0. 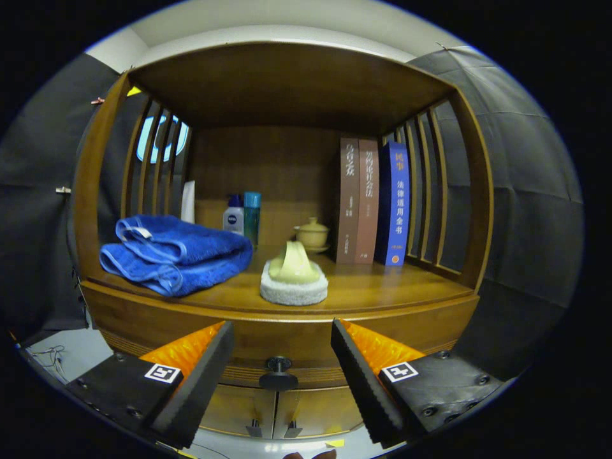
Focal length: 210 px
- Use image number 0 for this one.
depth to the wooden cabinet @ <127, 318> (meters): 0.149
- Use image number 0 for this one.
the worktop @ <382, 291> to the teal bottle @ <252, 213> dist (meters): 0.310
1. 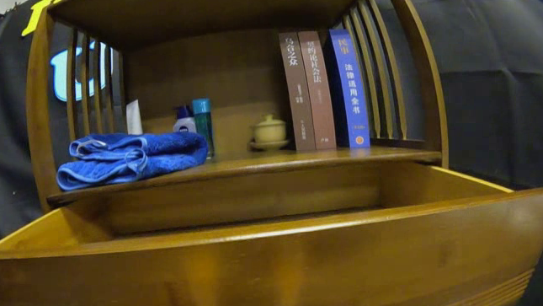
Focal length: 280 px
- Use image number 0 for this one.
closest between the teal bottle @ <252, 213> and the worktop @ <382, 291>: worktop
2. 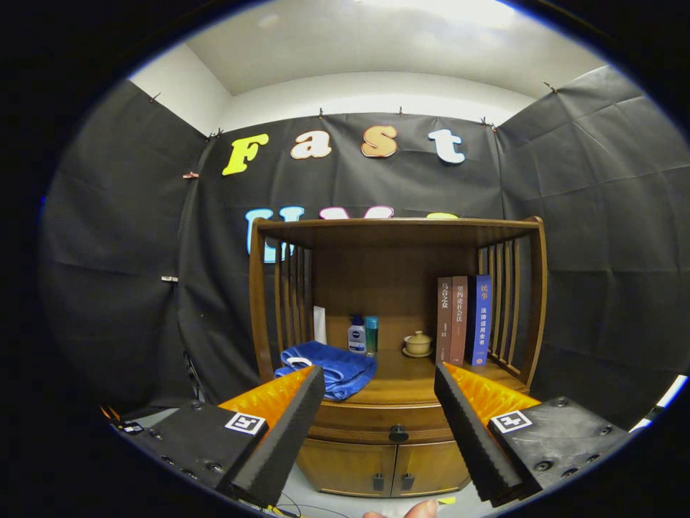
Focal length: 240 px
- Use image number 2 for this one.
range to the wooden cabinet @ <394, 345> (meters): 0.692
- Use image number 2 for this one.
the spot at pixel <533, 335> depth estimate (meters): 0.322
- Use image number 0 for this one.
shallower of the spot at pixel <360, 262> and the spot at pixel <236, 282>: spot at pixel <236, 282>
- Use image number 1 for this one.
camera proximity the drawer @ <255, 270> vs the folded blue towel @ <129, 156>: drawer
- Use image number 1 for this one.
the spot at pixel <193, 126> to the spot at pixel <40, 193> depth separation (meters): 0.308
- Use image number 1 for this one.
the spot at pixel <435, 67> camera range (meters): 0.321
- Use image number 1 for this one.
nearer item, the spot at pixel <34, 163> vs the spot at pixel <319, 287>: spot at pixel <319, 287>
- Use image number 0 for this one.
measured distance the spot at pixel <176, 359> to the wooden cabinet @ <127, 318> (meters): 0.162
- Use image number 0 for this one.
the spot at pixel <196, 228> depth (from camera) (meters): 0.302
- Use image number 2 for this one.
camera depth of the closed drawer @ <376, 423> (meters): 0.345
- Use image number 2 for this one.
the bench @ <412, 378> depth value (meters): 0.463
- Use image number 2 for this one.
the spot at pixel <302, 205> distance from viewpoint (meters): 1.162
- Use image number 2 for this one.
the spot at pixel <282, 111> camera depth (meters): 1.328
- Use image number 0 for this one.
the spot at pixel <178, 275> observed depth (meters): 0.172
